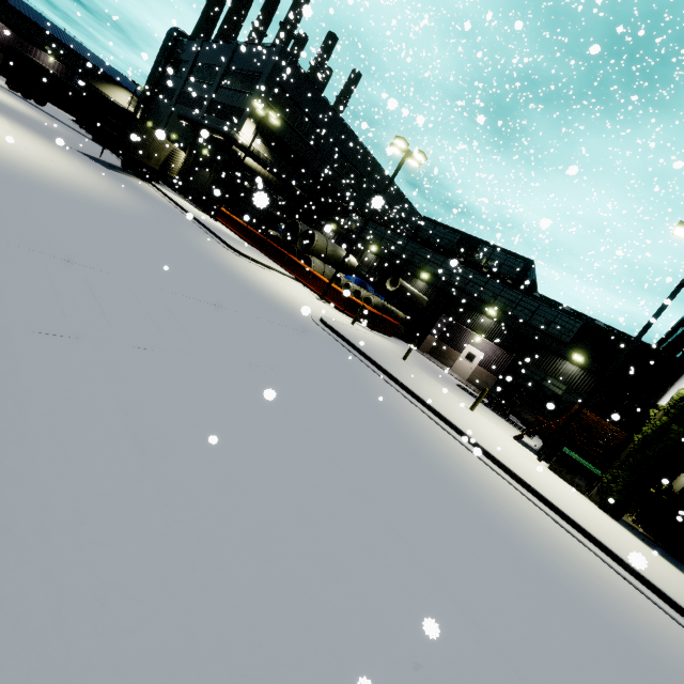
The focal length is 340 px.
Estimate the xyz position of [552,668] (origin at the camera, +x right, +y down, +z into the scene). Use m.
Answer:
(2.44, 3.80, 3.98)

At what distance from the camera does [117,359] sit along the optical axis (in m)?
4.65

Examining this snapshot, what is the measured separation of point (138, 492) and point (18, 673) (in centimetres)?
135

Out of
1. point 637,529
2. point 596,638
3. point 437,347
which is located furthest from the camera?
point 437,347

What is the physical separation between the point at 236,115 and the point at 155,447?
116ft

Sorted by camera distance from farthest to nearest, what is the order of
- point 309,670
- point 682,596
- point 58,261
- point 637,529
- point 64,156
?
point 64,156
point 637,529
point 682,596
point 58,261
point 309,670

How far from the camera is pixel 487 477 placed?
9.01 m

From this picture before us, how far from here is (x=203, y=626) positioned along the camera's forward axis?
7.96 ft

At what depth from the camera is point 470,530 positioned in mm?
5883

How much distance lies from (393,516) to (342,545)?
4.36 ft

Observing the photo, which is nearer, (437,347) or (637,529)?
(637,529)

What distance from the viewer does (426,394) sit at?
1281cm

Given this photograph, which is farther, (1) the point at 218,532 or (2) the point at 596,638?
(2) the point at 596,638

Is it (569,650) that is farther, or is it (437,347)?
(437,347)

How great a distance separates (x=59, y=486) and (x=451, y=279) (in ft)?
88.2

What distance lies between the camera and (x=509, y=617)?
173 inches

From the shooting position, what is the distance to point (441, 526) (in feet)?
17.9

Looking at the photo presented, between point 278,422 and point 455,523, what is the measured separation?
3.46 m

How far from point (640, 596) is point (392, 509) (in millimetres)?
6990

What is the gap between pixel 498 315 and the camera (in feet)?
78.9

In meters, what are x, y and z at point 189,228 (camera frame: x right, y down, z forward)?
(-8.45, -6.31, 18.97)

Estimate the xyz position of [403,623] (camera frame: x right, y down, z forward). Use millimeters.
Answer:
(609, 2789, 3387)

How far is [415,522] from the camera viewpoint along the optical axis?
5.14m
